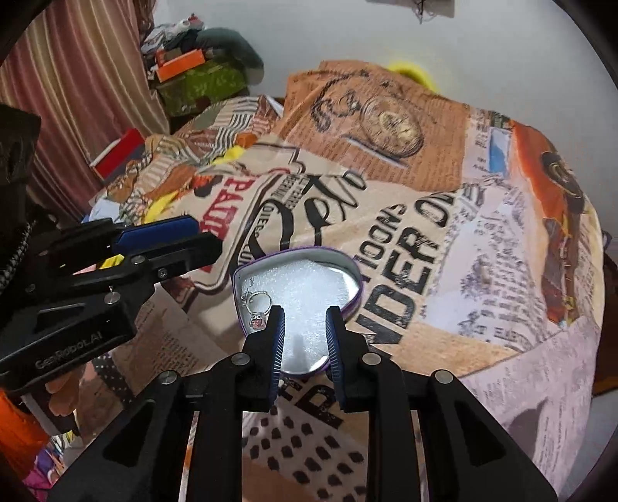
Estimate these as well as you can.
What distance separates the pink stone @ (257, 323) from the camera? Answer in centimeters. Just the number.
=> 17.4
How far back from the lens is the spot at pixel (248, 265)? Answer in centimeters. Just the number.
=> 19.1
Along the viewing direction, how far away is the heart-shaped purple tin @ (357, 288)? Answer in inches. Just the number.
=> 6.8
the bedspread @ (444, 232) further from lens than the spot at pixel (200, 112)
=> no
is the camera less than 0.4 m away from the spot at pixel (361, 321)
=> yes
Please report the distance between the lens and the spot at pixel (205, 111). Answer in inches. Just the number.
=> 34.4
